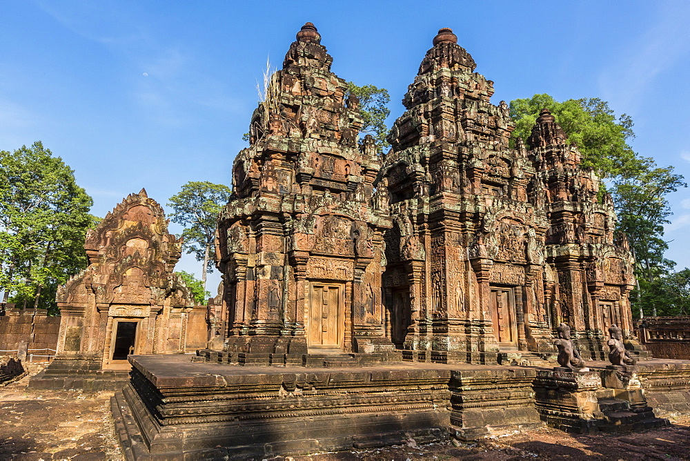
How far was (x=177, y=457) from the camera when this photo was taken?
229 inches

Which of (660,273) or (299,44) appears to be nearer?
(299,44)

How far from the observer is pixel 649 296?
25.8 meters

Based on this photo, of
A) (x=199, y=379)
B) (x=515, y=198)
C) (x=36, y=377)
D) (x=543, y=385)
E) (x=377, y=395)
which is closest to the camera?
(x=199, y=379)

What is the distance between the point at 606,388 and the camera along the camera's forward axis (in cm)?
979

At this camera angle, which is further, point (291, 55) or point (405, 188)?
point (405, 188)

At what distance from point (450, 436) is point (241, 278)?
5.53 meters

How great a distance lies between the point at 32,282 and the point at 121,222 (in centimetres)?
1254

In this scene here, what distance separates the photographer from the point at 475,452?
7.06 metres

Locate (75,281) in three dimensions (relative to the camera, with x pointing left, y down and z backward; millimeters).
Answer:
(8347, 1571, -14148)

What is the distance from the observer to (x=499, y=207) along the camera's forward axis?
1421cm

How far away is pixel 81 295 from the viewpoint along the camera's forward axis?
555 inches

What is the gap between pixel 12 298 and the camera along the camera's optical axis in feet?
81.9

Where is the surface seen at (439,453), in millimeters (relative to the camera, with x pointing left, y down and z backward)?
(-1458, 3420, -7020)

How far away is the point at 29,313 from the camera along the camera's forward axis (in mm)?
18219

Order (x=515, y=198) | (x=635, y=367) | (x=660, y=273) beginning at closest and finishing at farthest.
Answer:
(x=635, y=367) < (x=515, y=198) < (x=660, y=273)

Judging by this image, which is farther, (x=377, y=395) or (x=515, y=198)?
(x=515, y=198)

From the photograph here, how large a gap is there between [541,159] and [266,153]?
13.2 m

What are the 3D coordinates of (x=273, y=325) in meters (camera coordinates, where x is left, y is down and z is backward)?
(1.53, 2.03, -9.79)

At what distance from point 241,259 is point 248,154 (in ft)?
9.38

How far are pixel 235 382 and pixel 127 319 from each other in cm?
971

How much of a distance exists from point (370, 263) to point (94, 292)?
8.99 meters

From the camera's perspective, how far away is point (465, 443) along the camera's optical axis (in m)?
7.57
